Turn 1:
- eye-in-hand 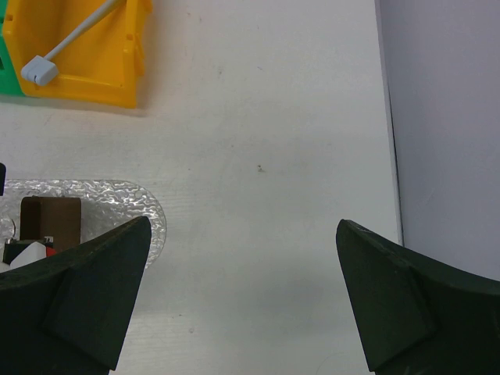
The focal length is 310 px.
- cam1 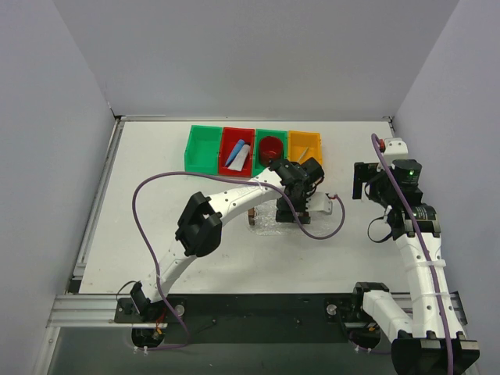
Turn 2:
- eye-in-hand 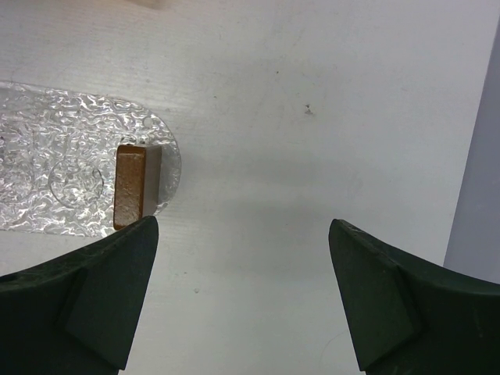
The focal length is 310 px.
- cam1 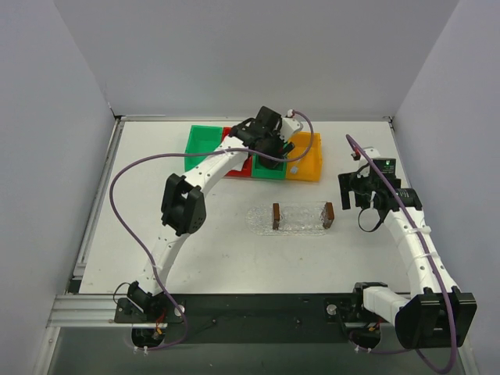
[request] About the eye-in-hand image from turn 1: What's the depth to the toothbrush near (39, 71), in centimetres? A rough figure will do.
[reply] 31 cm
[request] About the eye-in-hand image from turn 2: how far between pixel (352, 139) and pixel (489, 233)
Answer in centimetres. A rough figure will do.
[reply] 20 cm
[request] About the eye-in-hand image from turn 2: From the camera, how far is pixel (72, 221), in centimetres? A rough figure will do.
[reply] 28 cm
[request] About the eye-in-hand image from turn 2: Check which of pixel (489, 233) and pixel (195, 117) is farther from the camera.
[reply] Pixel (489, 233)
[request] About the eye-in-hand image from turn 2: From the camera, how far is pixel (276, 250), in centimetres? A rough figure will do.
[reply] 31 cm
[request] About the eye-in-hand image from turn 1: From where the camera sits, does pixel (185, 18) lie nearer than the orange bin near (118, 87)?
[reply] No
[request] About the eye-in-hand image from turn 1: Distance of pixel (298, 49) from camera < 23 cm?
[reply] No
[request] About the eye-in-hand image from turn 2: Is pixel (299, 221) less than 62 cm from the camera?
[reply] Yes
